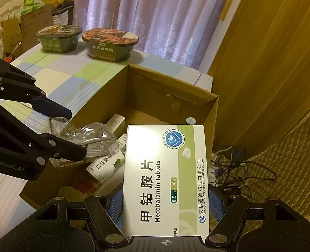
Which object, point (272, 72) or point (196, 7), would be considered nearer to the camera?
point (272, 72)

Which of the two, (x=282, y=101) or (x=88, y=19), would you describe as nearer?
(x=282, y=101)

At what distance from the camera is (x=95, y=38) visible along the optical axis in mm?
535

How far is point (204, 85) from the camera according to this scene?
61.2cm

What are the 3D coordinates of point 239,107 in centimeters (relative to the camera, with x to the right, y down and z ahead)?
(37.1, -8.9, 72.4)

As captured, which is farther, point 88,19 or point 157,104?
point 88,19

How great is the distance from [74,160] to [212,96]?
0.30 m

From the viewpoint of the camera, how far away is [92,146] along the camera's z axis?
17.2 cm

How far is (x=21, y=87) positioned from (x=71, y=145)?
0.271 feet

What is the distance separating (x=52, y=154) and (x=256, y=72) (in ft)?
2.30

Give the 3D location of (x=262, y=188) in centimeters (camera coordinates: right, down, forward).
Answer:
(45.2, 25.3, 61.1)

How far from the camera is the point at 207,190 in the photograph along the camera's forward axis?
0.12 metres

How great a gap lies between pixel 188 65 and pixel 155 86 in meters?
1.26

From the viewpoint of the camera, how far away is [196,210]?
11.7 cm

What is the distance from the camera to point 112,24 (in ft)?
4.58

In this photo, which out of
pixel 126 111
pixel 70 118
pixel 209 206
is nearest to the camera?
pixel 209 206

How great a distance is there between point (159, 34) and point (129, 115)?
4.149 ft

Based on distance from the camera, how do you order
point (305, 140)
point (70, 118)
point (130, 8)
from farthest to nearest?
point (130, 8), point (305, 140), point (70, 118)

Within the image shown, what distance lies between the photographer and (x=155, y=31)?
4.667 ft

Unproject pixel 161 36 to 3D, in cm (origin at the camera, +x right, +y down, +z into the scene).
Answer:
(4.4, -80.2, 143.3)

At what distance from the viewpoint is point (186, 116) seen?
0.42 metres

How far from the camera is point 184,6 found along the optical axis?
1174 millimetres

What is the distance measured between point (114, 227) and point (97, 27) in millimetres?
1763
